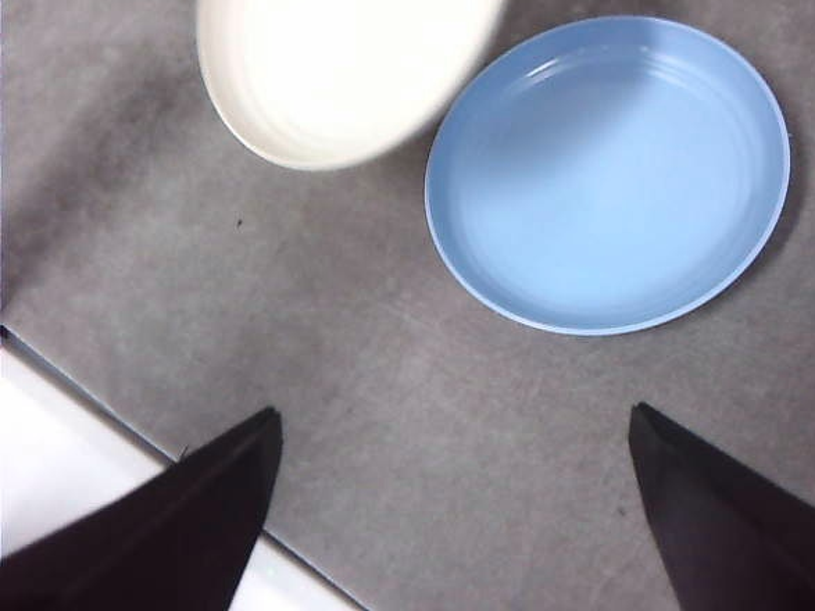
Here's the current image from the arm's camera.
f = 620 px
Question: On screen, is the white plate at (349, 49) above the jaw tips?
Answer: yes

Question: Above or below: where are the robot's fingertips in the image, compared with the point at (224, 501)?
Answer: above

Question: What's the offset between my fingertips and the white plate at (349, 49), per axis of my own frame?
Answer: 60 mm left, 63 mm up, 273 mm forward

